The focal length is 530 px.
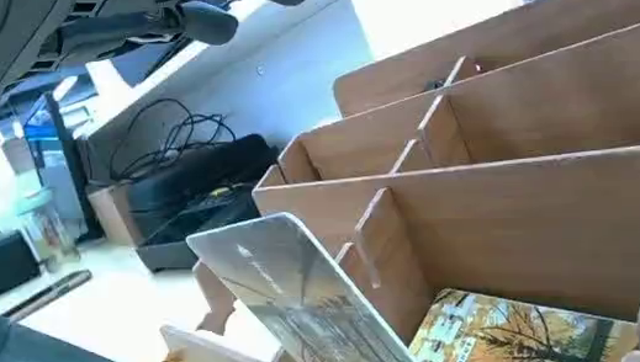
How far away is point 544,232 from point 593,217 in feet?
0.049

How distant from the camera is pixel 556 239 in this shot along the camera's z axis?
14.6 centimetres

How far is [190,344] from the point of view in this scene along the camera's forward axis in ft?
0.655

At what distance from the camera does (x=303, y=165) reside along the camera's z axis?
28.0 cm

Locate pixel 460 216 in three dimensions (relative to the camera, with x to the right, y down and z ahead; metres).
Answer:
(0.043, 0.011, 0.166)

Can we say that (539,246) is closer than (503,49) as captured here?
Yes

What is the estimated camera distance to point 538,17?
19.9cm

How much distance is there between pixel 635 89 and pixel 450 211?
0.217 ft

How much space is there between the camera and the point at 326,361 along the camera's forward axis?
0.119m

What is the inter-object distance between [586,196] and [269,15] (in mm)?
450

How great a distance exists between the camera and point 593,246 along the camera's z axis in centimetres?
13.9

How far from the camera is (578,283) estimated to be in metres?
0.147

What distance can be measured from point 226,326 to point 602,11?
199 millimetres

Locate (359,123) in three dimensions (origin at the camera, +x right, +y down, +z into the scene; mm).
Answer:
(18, -26, 247)

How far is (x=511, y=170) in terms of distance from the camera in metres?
0.145

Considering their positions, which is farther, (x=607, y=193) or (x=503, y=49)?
(x=503, y=49)

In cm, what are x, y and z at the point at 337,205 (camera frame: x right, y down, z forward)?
(0.7, 1.0, 21.0)

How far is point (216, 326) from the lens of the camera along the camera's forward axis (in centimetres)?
24.1

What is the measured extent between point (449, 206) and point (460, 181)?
0.037ft
